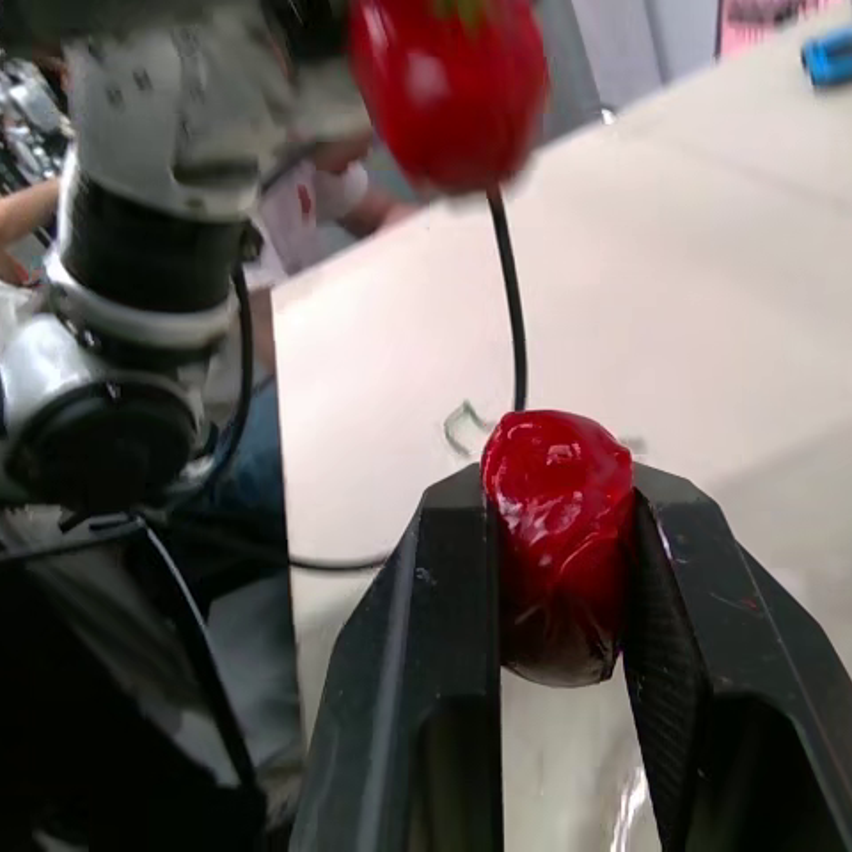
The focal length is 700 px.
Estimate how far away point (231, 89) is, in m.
0.203
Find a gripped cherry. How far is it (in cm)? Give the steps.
Pixel: (558, 531)
Endpoints: (558, 410), (558, 686)
Size in pixels = 686 − 410 = 276 px
Real size ≈ 3.2 cm
Distance from the camera = focal length × real size / size in pixels = 700 × 3.2 / 276 = 8.1 cm
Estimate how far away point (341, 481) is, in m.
0.428
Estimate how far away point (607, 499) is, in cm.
7.7
